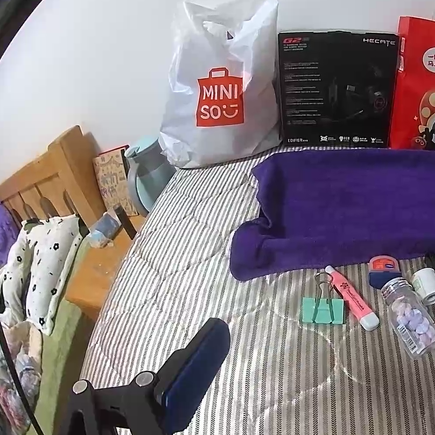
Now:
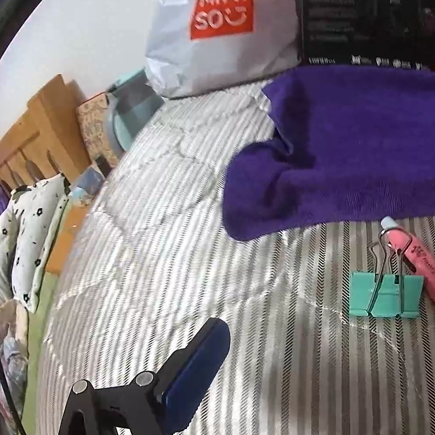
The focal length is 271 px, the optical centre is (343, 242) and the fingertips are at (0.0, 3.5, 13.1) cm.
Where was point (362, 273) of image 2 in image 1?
[309, 298]
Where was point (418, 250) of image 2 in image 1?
[345, 285]
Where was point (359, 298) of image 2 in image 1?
[307, 312]
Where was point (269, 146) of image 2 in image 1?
[256, 224]
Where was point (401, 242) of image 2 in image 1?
[335, 280]
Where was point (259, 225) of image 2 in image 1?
[252, 271]
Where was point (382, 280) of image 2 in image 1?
[319, 302]
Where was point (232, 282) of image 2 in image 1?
[236, 305]
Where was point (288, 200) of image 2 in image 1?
[269, 257]
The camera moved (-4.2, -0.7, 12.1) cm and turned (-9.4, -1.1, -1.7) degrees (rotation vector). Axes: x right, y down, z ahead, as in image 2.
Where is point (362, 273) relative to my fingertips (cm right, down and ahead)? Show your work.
In image 1: (309, 298)
Lens distortion: small
With the camera's turn undone = (309, 298) rotated by (9.4, 1.1, 1.7) degrees = (314, 252)
Disparity in x = 314 - 362 = -48 px
Pixels from centre = 314 - 343 = -29 px
Depth = (focal length × move right - pixels from centre × move ahead) / disparity = (271 × (-4.2) - (-29) × 12.1) / (-48) = (-1138.2 - (-350.9)) / (-48) = -787.3 / (-48) = 16.4 cm
Right of the camera = (x - centre x) × depth / focal length = (362 - 343) × 16.4 / 271 = 1.1 cm
Down from the camera = (y - centre y) × depth / focal length = (273 - 242) × 16.4 / 271 = 1.9 cm
Offset = (right, down, depth) - fingertips = (1.1, 1.9, 16.4) - (0.0, 3.5, 13.1) = (1.1, -1.6, 3.3) cm
Between the fingers? no
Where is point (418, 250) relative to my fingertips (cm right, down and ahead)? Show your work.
In image 1: (345, 285)
Lens distortion: small
With the camera's turn undone = (345, 285) rotated by (9.4, 1.1, 1.7) degrees = (350, 240)
Disparity in x = 350 - 418 = -68 px
Pixels from centre = 350 - 343 = 7 px
Depth = (focal length × move right - pixels from centre × move ahead) / disparity = (271 × (-4.2) - 7 × 12.1) / (-68) = (-1138.2 - 84.7) / (-68) = -1222.9 / (-68) = 18.0 cm
Right of the camera = (x - centre x) × depth / focal length = (418 - 343) × 18.0 / 271 = 5.0 cm
Down from the camera = (y - centre y) × depth / focal length = (250 - 242) × 18.0 / 271 = 0.5 cm
Offset = (right, down, depth) - fingertips = (5.0, 0.5, 18.0) - (0.0, 3.5, 13.1) = (5.0, -3.0, 4.9) cm
Between the fingers? no
